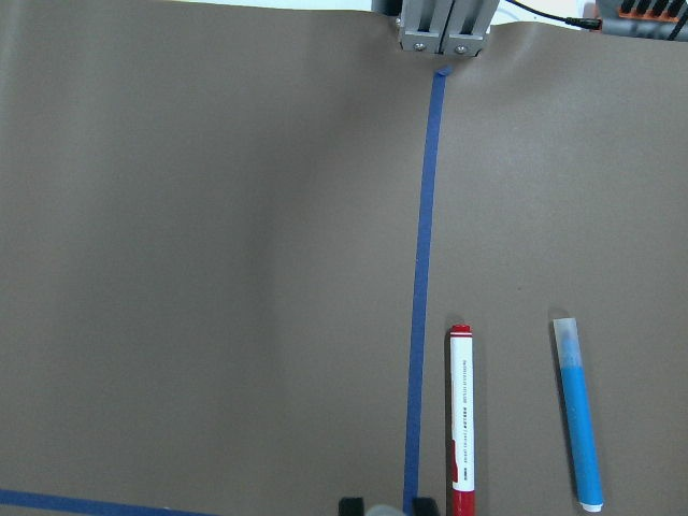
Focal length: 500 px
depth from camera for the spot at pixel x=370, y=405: The spot at pixel x=370, y=405 sits about 0.36m away.
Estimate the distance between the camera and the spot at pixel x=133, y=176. Roughly 0.39m.
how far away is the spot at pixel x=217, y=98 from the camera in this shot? Estimated at 0.40m.
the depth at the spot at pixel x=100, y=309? Somewhere near 0.38m.
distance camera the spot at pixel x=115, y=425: That's 0.36m.
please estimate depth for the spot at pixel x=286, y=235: It's roughly 0.38m from the lens.
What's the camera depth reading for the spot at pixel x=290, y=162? Estimated at 0.39m.
